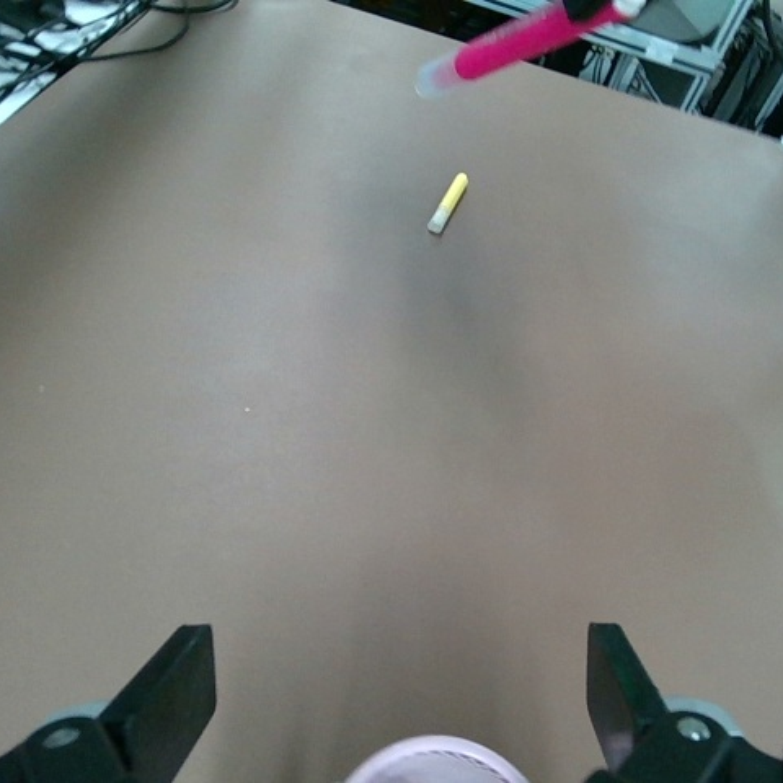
In the left-right direction, the magenta pen is displaced from the claw by 81 millimeters to the right.
Along where the gripper points, the separation between its tips and the magenta pen is 290 millimeters.
To aim directly at the magenta pen, the end effector must shift, in its own camera frame, up.
